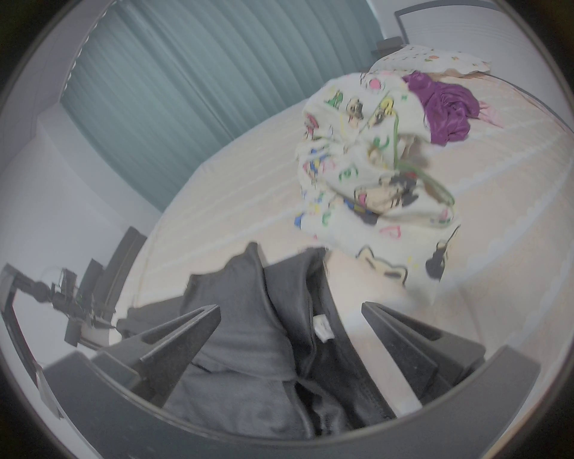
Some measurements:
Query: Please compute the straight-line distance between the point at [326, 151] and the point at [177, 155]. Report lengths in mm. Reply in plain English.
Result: It comes to 1901 mm.
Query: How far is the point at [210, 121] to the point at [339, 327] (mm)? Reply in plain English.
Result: Estimated: 1730 mm.
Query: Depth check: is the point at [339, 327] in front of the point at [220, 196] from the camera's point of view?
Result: Yep
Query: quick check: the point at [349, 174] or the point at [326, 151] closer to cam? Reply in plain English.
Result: The point at [349, 174], by the look of it.
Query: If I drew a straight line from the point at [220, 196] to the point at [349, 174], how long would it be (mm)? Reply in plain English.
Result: Roughly 369 mm.
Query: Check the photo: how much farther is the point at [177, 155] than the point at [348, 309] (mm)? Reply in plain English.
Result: About 1292 mm further away.
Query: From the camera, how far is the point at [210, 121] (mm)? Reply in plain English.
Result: The depth is 1194 mm.
